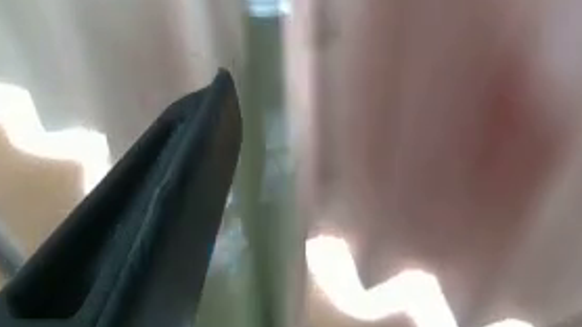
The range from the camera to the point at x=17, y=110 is 101 cm.
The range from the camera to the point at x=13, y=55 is 91 cm.
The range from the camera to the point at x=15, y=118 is 103 cm.
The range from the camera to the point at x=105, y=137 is 98 cm.
